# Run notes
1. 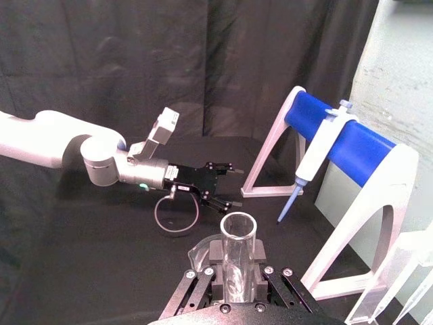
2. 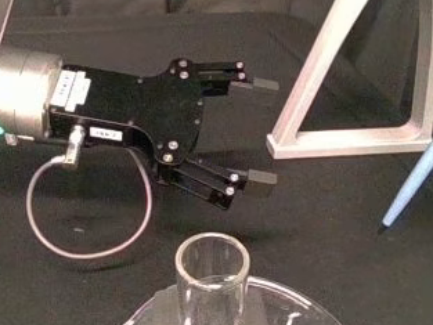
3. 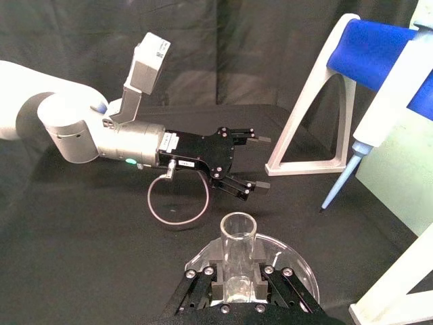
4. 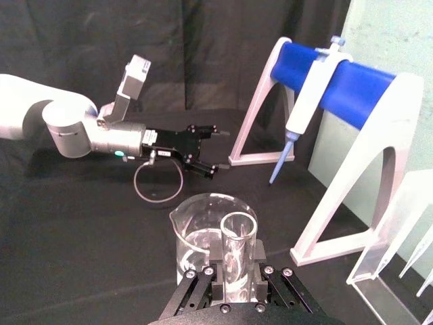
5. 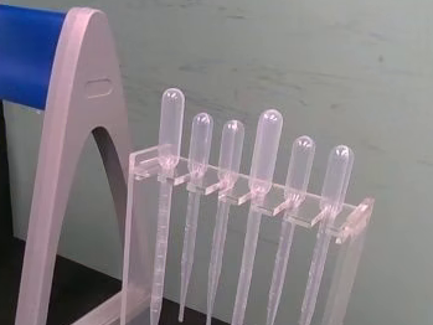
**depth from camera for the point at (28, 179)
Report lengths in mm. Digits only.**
958

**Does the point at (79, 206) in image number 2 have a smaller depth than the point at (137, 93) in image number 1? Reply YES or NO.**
YES

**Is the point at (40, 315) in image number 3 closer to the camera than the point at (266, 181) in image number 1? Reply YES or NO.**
YES

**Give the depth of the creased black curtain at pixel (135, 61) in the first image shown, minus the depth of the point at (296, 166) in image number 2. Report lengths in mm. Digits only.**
261

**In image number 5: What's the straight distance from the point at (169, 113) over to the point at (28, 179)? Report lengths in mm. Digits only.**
726

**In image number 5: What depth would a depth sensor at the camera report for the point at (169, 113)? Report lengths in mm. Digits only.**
321

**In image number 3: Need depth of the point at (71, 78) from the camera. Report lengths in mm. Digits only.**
685

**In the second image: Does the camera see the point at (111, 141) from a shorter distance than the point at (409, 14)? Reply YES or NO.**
YES

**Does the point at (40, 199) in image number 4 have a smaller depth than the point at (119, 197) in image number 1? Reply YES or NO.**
YES

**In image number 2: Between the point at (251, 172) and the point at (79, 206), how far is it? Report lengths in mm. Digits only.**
160

